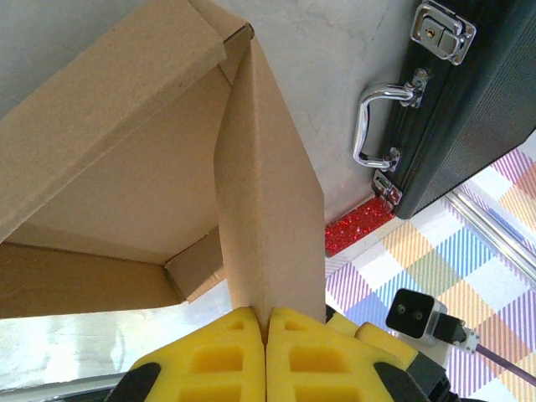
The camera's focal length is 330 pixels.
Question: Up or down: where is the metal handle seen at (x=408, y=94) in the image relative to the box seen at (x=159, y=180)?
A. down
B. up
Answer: B.

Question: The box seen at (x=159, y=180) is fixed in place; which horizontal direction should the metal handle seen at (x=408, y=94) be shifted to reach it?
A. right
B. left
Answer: B.

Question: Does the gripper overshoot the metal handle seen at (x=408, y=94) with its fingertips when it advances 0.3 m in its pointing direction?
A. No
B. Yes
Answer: B.

